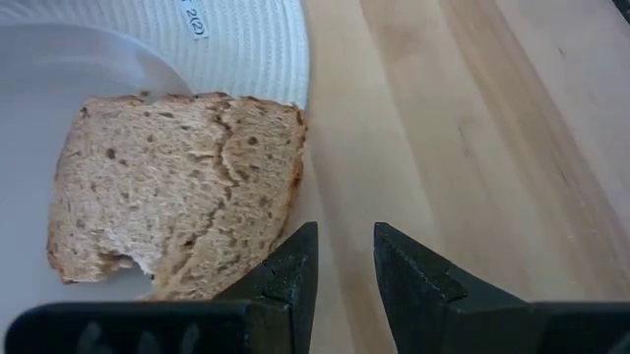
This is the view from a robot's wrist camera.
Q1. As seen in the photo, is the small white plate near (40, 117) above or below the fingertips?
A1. Above.

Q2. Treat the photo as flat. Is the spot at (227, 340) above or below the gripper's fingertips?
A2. Below.

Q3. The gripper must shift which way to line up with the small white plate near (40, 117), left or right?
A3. Left.

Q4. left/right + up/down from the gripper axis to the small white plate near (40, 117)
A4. Left: 14.4 centimetres, up: 3.2 centimetres.

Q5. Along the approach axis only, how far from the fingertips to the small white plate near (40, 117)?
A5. 5.6 centimetres.

